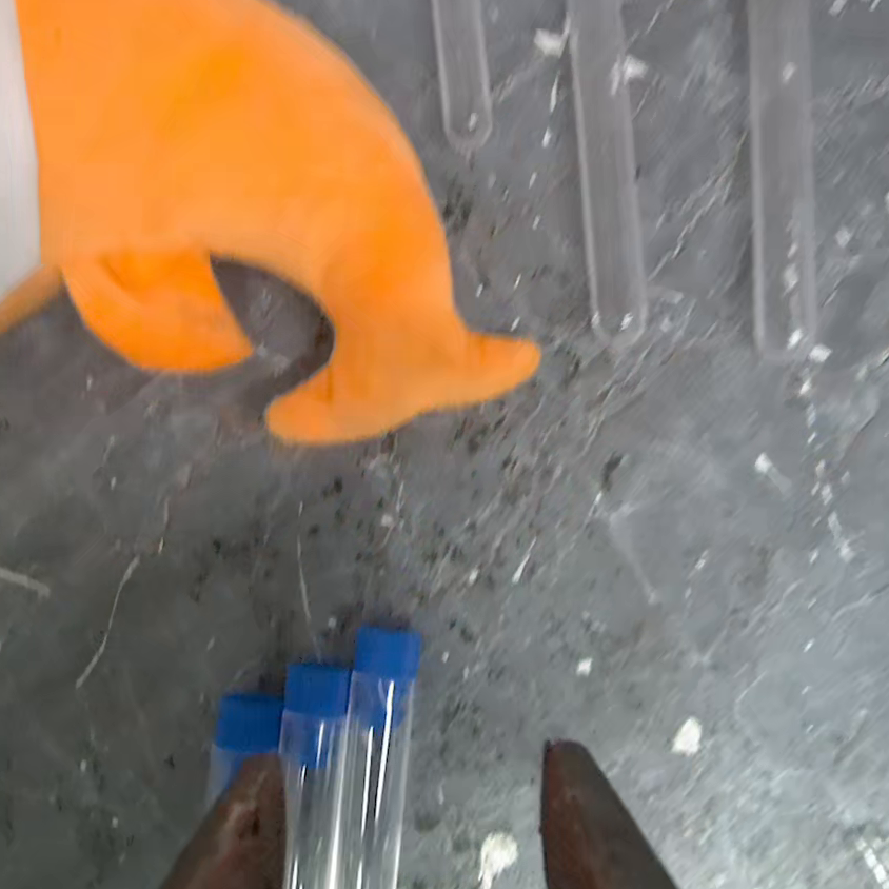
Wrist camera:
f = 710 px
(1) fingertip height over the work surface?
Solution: about 0.080 metres
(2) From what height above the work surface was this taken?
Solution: about 0.185 metres
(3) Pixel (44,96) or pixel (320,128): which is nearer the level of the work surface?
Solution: pixel (320,128)
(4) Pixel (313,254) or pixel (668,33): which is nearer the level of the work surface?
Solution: pixel (668,33)
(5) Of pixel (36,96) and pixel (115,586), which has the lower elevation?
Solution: pixel (115,586)
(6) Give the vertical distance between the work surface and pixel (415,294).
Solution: about 0.022 metres
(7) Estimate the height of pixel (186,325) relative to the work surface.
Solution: about 0.021 metres
